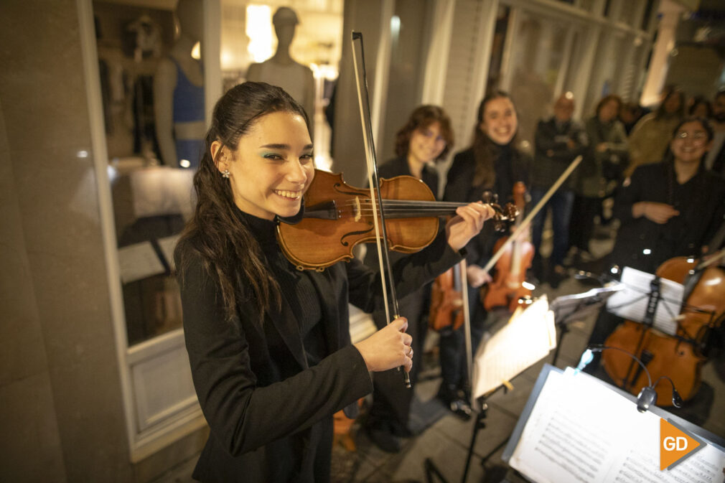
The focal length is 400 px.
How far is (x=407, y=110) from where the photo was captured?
328 cm

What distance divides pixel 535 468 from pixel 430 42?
2968 mm

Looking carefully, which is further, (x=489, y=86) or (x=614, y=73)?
(x=614, y=73)

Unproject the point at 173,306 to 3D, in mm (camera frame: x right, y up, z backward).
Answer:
(-1019, -352, -2158)

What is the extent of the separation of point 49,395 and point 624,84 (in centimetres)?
850

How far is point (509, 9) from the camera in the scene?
3936 mm

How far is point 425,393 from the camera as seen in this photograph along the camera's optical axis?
285 cm

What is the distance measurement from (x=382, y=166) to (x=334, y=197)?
2.37 ft

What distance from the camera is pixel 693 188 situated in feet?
7.53

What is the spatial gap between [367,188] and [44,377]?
152 centimetres

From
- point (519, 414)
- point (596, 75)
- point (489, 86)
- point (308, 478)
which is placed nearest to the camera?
point (308, 478)

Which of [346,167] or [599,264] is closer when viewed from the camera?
[346,167]

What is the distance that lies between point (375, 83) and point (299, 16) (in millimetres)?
666

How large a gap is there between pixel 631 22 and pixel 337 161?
616 centimetres

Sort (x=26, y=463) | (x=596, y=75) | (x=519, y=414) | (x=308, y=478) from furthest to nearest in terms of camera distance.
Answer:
(x=596, y=75)
(x=519, y=414)
(x=26, y=463)
(x=308, y=478)

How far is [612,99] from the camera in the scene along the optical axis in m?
4.57

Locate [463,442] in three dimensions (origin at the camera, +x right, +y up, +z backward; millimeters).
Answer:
(625, -1245, -2482)

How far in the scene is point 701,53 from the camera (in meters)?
4.95

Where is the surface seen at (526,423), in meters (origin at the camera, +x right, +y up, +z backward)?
(0.53, -0.59, -1.29)

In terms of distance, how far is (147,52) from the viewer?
181 cm

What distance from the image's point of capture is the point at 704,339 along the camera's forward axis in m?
2.06

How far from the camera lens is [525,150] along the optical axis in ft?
8.91

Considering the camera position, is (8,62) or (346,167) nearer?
(8,62)
